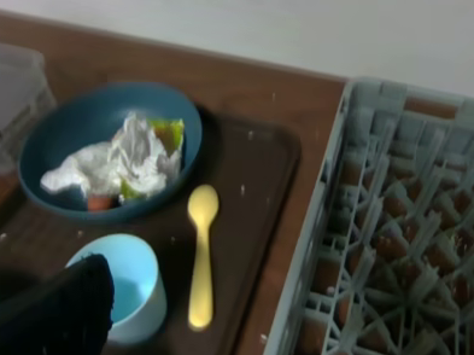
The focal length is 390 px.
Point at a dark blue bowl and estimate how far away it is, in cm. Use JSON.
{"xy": [85, 122], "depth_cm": 50.0}
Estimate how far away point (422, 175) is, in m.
0.470
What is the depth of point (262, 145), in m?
0.514
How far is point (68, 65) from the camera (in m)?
0.609
